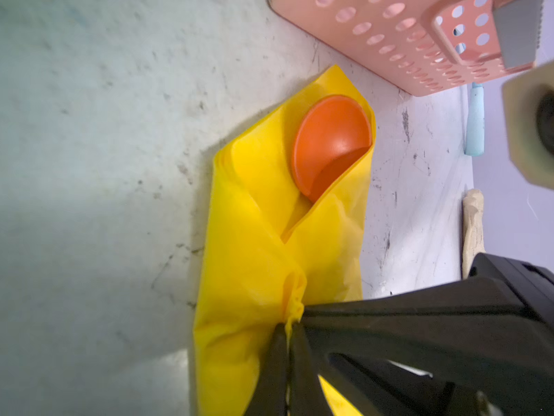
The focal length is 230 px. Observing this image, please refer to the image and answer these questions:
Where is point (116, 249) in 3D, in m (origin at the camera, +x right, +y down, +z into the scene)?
(-0.043, 0.010, 0.066)

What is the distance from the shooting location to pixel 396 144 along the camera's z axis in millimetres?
191

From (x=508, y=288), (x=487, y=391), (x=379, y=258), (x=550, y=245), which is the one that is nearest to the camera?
(x=487, y=391)

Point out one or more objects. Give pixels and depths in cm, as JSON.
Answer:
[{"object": "small orange plastic spoon", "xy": [326, 144], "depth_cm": 10.6}]

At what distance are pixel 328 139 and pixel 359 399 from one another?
0.329 feet

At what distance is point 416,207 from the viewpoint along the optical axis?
0.218 m

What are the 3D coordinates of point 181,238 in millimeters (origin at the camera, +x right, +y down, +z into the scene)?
(-30, 9, 77)

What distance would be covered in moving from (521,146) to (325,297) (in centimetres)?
8.8

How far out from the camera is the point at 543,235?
425 millimetres

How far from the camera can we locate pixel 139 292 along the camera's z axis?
0.069 metres

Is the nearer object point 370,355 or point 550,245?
point 370,355

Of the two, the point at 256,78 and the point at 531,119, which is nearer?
the point at 531,119

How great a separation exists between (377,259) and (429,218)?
127 mm

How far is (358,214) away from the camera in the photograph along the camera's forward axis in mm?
121

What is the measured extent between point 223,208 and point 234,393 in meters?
0.057

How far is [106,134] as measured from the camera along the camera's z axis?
2.55 inches

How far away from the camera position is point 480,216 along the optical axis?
1.216ft

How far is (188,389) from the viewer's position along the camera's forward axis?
0.252 feet
